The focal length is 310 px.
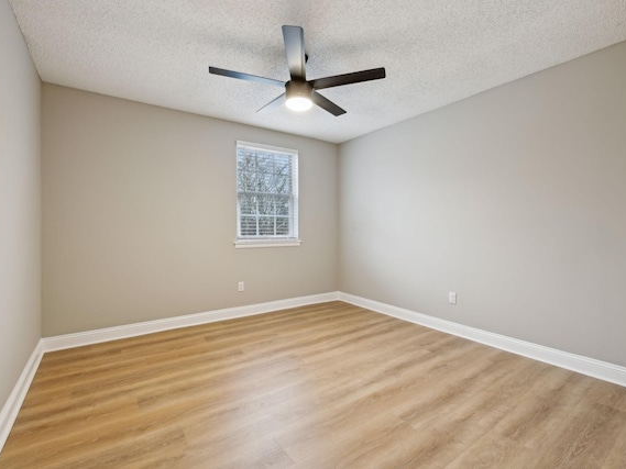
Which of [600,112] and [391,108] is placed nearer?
[600,112]

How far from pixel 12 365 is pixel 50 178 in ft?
5.92

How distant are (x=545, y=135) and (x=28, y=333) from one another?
463 cm

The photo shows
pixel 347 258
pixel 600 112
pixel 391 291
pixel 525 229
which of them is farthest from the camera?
pixel 347 258

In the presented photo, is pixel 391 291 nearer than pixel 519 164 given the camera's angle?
No

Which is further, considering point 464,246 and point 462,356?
point 464,246

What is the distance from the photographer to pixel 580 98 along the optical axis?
8.07 ft

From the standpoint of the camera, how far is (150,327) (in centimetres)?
354

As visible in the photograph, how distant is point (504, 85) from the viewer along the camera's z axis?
2.94m

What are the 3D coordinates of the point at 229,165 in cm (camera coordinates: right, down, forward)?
(-108, -90, 407)

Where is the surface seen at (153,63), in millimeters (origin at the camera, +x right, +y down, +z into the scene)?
(-1353, -1462, 2687)

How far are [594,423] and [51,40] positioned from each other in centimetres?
454

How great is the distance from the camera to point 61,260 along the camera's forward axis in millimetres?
3131

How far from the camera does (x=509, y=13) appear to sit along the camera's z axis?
6.51 feet

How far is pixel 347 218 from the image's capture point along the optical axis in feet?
16.2

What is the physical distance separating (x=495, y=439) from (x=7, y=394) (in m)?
2.87

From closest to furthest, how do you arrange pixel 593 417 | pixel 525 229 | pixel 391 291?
1. pixel 593 417
2. pixel 525 229
3. pixel 391 291

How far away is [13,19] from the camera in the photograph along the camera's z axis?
2.11 m

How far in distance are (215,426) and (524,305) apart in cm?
278

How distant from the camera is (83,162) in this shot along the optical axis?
3.22m

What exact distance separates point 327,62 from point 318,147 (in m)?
2.29

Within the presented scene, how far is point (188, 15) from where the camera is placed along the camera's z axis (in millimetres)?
2101

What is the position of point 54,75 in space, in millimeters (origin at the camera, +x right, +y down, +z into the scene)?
(-2354, -1457, 2912)
